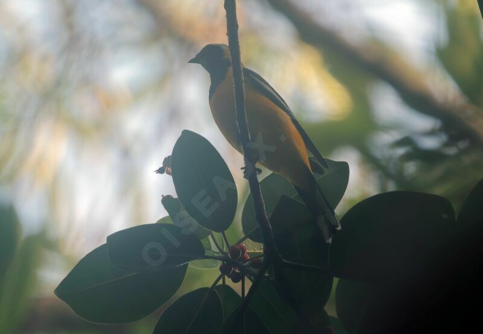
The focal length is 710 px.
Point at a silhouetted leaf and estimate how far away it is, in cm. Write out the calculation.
Location: (302, 251)
Edge pixels: (285, 195), (317, 316)
Apparent span = √((317 − 285)² + (316 − 195)²) = 125 px
Actual span ≈ 7.9 cm
Distance from the camera = focal length × actual span / apparent span = 710 × 7.9 / 125 = 44.9 cm
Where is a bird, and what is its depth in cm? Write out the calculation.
Location: (267, 131)
Edge pixels: (204, 48), (340, 227)
Apparent span = √((340 − 204)² + (227 − 48)²) = 225 px
Actual span ≈ 18.8 cm
Distance from the camera = focal length × actual span / apparent span = 710 × 18.8 / 225 = 59.3 cm
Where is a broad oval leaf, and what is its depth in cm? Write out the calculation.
Location: (115, 289)
Edge pixels: (56, 289), (177, 289)
Apparent span = 177 − 56 = 121 px
Actual span ≈ 8.0 cm
Distance from the camera = focal length × actual span / apparent span = 710 × 8.0 / 121 = 46.9 cm
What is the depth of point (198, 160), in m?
0.47
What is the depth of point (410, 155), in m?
0.72
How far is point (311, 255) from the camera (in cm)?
44.7
